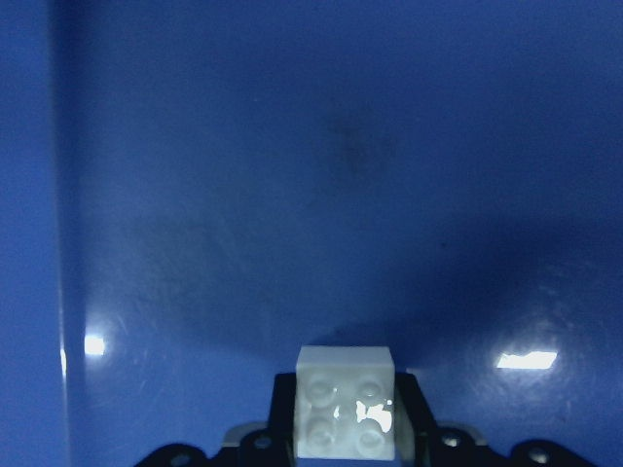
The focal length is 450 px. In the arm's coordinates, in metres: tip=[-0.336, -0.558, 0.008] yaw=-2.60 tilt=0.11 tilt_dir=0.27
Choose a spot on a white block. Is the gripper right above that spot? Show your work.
White block: pixel (347, 399)
Where the gripper would land: (349, 397)
Error right in the image ≈ 0.000 m
Error up in the image ≈ 0.007 m
Image right, in the arm's axes = (cos(yaw), sin(yaw)) = (cos(-2.60), sin(-2.60)) = (-0.857, -0.516)
Image up, in the arm's axes = (-sin(yaw), cos(yaw)) = (0.516, -0.857)
Move = error right × image right + error up × image up = 0.000 × (-0.857, -0.516) + 0.007 × (0.516, -0.857) = (0.004, -0.006) m
New position = tip + move = (-0.336, -0.558) + (0.004, -0.006) = (-0.332, -0.564) m
Distance to move = √(0.004² + (-0.006)²) = 0.007 m
Lined up (within 0.02 m)? 0.007 < 0.02, so yes
